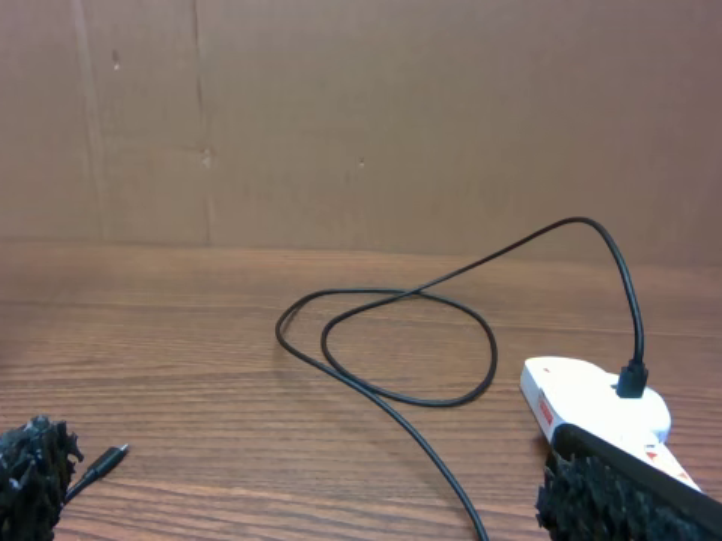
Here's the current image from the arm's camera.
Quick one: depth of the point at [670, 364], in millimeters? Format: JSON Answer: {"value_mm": 454}
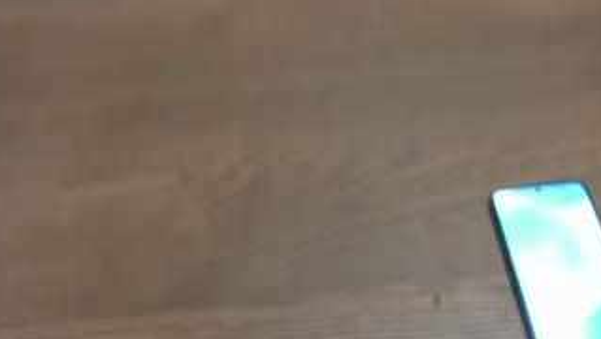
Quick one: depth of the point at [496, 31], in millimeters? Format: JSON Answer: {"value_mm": 582}
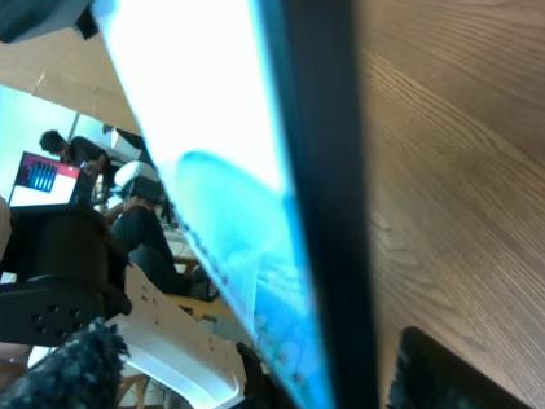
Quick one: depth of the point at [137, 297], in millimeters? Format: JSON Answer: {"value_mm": 333}
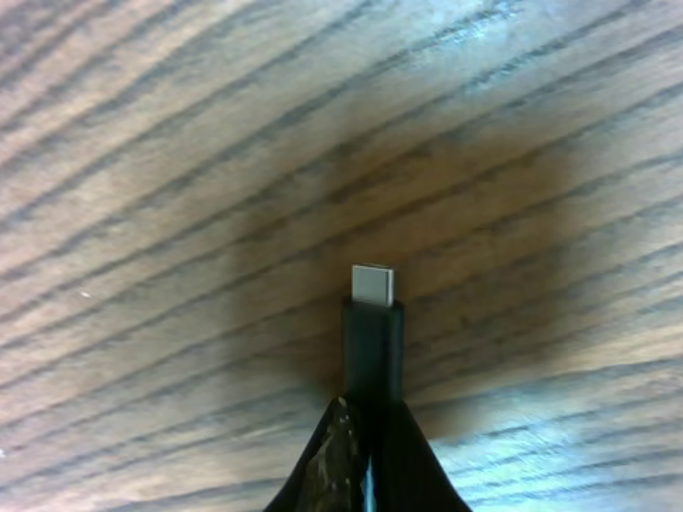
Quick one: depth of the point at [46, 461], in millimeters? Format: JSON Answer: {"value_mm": 116}
